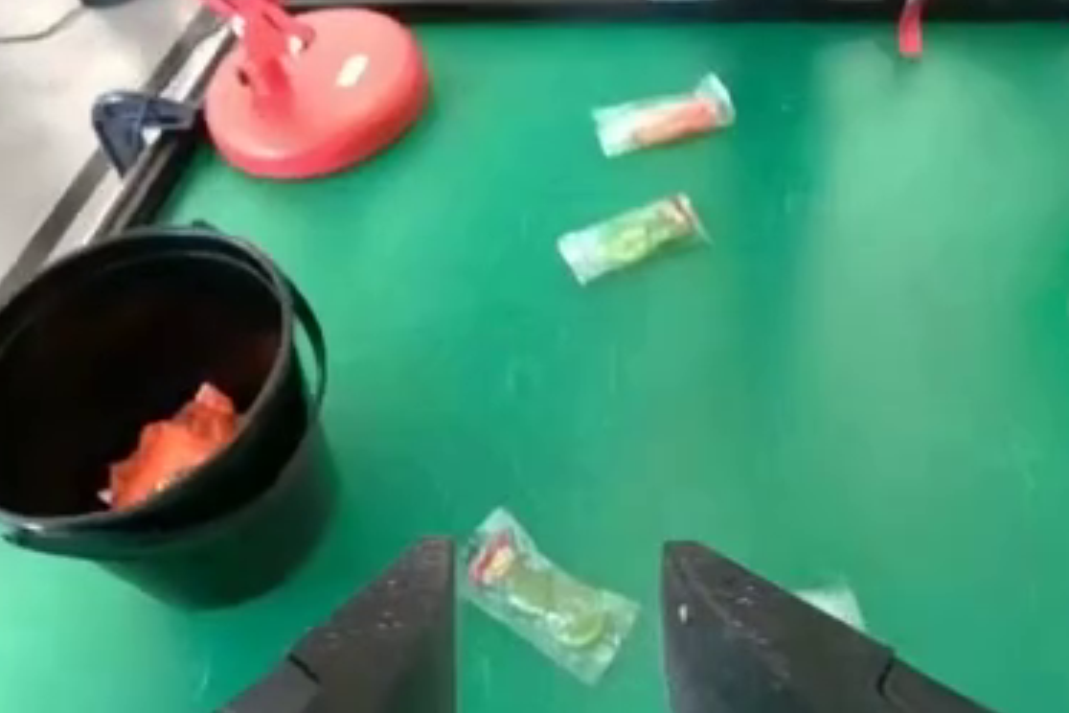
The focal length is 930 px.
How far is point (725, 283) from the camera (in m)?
0.477
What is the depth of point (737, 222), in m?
0.499
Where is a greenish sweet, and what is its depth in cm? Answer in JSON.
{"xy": [550, 599], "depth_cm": 39.4}
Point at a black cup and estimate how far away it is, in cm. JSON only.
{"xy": [139, 426], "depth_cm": 46.0}
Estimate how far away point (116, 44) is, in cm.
237.7
